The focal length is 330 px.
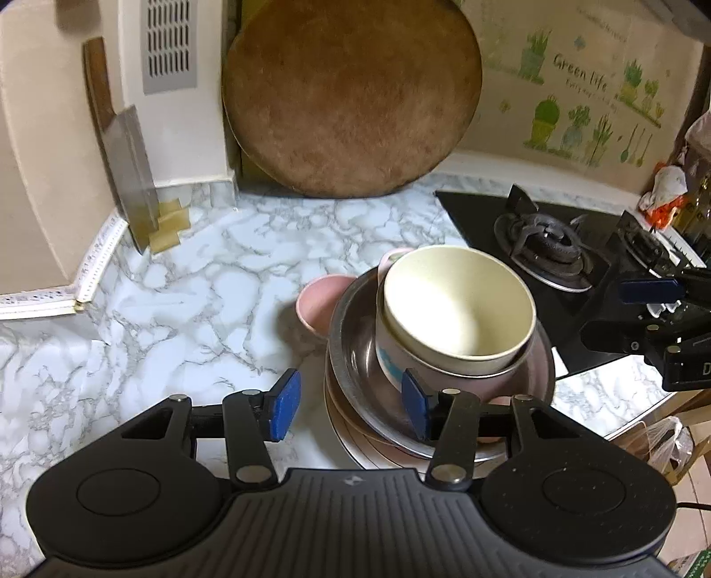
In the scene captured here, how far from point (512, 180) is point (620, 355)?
500 mm

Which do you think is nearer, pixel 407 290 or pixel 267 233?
pixel 407 290

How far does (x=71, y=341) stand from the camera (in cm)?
27.9

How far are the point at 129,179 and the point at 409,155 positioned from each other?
0.42 metres

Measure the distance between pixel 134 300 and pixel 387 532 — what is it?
0.40 metres

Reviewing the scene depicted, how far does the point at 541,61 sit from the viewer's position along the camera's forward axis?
484mm

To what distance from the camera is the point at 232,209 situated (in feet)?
1.59

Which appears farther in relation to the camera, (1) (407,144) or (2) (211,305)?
(1) (407,144)

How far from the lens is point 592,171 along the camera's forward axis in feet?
2.32

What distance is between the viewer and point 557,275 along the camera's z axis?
443 mm

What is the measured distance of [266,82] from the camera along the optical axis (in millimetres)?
356

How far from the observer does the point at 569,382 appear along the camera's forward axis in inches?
12.66

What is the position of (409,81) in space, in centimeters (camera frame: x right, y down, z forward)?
(8.2, -30.4, 39.7)

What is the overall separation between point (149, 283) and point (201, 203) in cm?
16.4

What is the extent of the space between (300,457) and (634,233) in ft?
2.88

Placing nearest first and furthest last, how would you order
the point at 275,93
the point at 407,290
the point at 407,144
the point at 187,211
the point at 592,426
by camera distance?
1. the point at 407,290
2. the point at 592,426
3. the point at 275,93
4. the point at 187,211
5. the point at 407,144

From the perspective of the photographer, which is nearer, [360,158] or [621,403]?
[621,403]

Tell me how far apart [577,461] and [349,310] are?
211 mm

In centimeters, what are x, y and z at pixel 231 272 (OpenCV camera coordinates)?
(-14.7, -2.9, 39.1)

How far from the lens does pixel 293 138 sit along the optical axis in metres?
0.43

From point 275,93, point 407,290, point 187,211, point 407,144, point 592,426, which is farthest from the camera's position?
point 407,144

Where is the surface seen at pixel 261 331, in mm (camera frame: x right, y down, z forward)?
(-94, 36, 336)

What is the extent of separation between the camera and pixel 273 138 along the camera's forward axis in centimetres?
42.3
